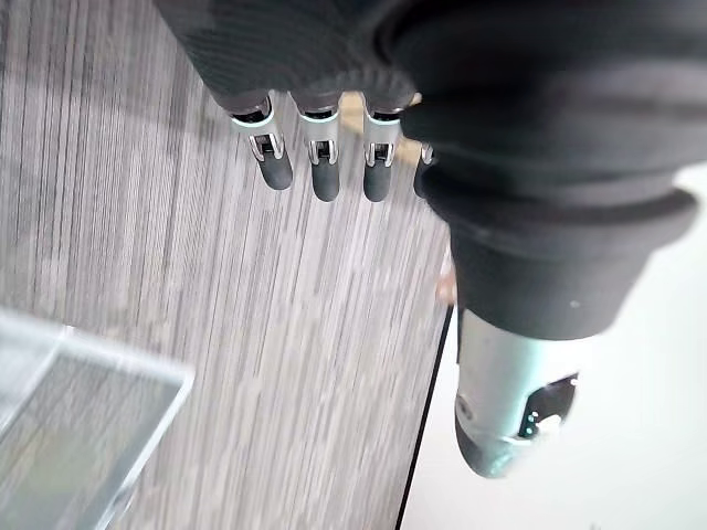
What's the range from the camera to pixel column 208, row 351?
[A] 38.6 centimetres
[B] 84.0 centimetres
[B] 84.0 centimetres
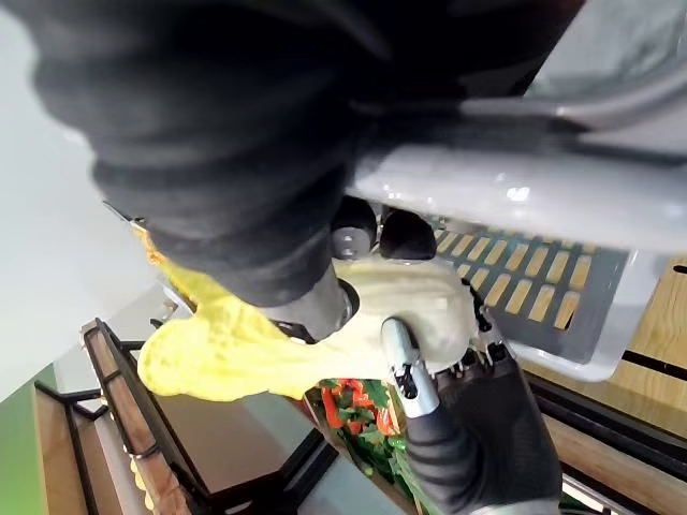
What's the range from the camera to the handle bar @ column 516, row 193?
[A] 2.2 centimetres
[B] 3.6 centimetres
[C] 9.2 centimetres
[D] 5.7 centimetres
[D] 5.7 centimetres
